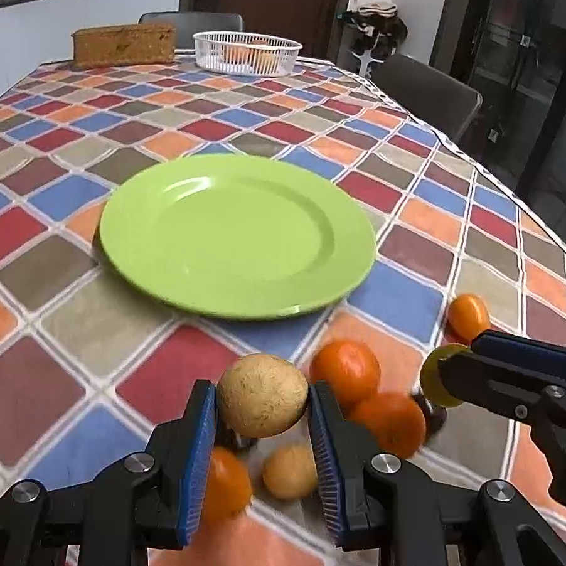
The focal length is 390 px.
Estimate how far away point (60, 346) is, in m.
0.217
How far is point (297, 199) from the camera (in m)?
0.355
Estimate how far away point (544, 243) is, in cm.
40.6
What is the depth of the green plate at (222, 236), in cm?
30.4
